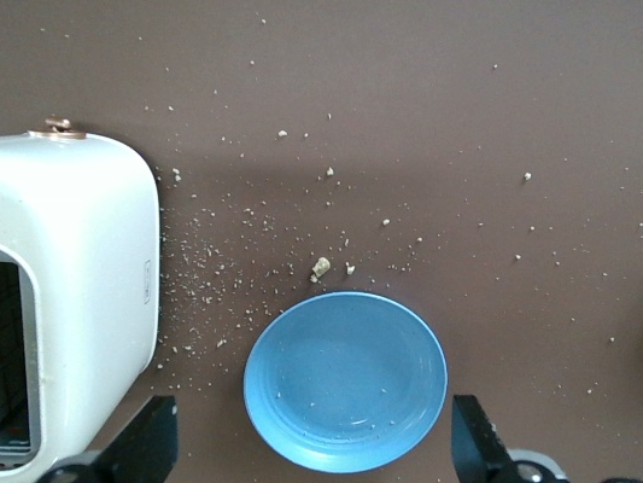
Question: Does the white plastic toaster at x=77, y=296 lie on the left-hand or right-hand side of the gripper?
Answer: For the white plastic toaster at x=77, y=296, it's left.

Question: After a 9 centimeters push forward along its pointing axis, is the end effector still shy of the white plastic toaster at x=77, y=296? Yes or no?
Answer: yes

